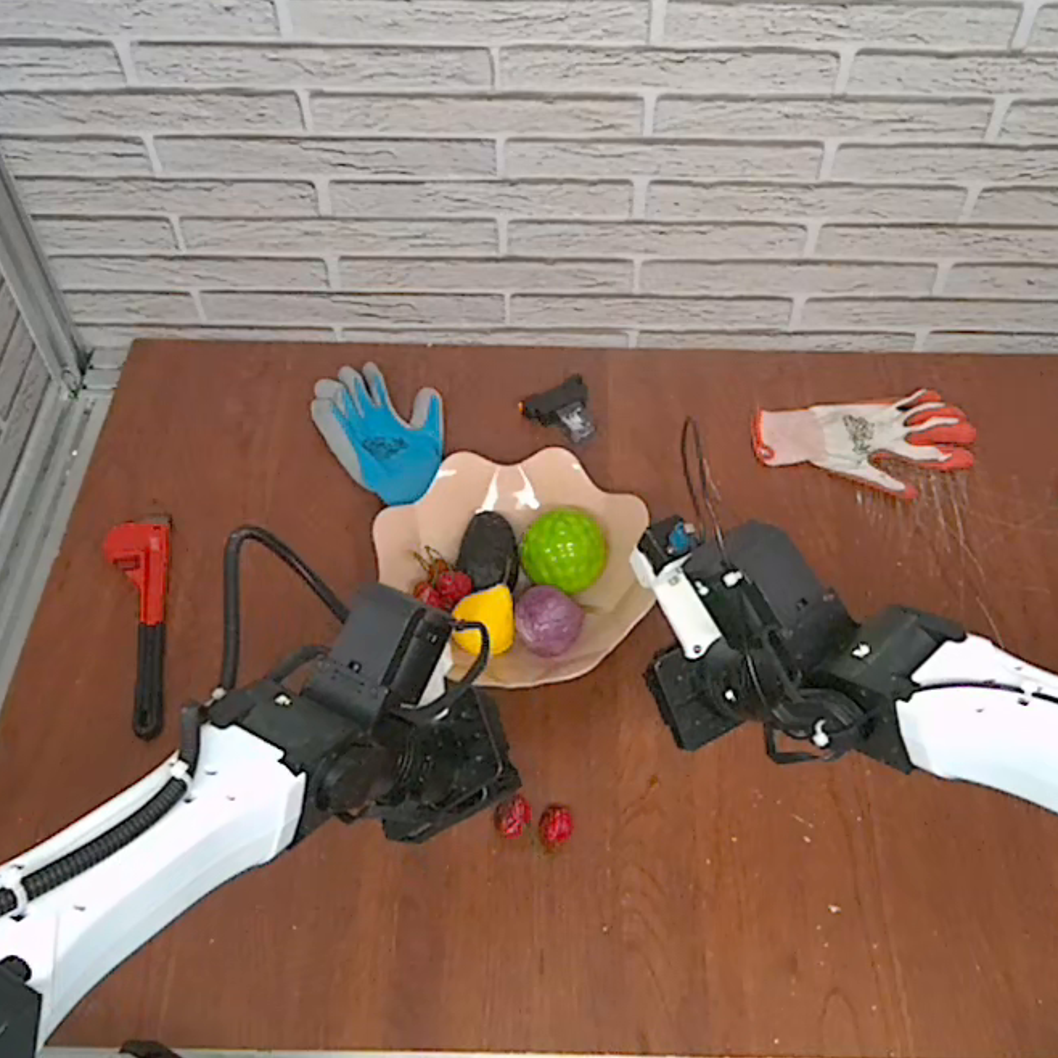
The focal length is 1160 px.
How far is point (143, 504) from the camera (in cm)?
112.5
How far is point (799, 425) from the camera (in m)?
1.190
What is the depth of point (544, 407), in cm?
118.1
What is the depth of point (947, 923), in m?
0.874
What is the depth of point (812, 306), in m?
1.237
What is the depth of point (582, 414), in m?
1.189
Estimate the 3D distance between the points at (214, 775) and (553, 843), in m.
0.390
